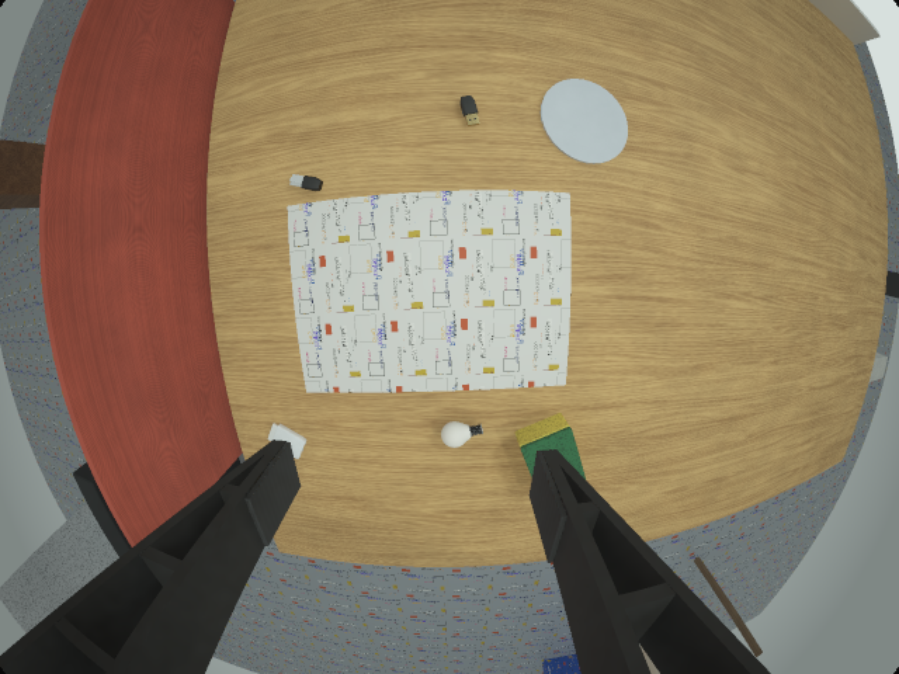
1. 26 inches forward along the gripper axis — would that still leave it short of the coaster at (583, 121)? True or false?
false
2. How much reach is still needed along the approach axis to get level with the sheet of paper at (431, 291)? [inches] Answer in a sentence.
The approach depth from the fingertips to the sheet of paper at (431, 291) is about 10.7 inches.
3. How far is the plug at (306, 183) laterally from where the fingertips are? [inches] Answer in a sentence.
To line the gripper up with the plug at (306, 183), it needs to move 5.3 inches to the left.
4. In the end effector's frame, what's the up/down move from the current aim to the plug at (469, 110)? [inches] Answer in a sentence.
In the eye-in-hand camera, the up/down gap between the gripper's aim and the plug at (469, 110) is 7.8 inches up.
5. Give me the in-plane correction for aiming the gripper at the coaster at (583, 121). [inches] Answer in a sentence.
Lining up the fingers on the coaster at (583, 121) means moving them 6.0 inches to the right and 7.8 inches up.
